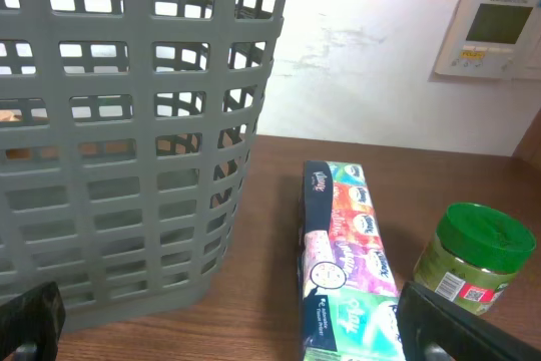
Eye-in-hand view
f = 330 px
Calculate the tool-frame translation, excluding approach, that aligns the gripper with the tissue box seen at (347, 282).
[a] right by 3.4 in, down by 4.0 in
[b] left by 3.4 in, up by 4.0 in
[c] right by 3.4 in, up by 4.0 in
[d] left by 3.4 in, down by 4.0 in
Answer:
a
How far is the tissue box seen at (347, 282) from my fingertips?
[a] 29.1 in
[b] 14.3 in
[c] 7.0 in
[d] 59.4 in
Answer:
c
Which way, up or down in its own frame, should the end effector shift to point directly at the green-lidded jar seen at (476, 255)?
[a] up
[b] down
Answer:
b
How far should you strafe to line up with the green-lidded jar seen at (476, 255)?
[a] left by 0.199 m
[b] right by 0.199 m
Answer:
b
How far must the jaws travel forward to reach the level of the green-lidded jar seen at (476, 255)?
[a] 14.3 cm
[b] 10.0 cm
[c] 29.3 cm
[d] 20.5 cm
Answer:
a
